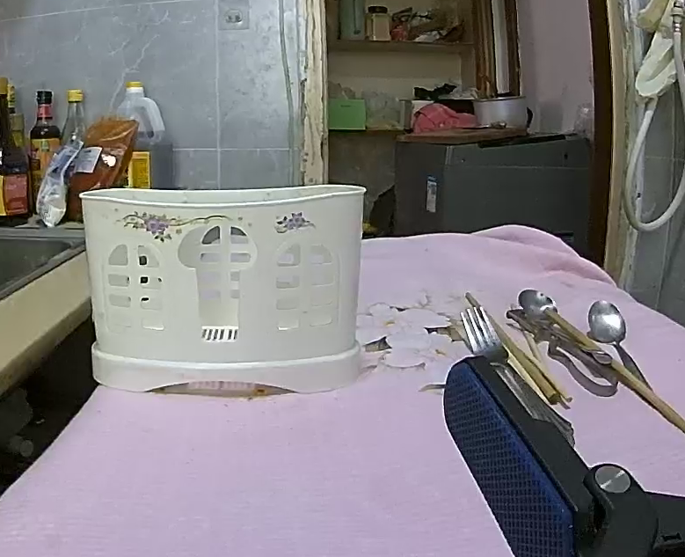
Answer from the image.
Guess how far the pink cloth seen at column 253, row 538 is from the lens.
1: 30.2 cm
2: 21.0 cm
2
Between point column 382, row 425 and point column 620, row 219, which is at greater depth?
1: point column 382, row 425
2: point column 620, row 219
2
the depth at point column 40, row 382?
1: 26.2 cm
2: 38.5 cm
2
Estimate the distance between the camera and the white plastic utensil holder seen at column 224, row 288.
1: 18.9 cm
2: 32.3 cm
2
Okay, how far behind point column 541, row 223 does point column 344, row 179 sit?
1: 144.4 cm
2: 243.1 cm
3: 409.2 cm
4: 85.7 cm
4
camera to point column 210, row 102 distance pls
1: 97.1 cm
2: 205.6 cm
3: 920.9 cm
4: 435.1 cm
1
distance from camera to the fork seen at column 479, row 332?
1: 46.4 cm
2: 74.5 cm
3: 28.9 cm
1
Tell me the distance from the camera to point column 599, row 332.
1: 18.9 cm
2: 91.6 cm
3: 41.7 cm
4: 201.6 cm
3
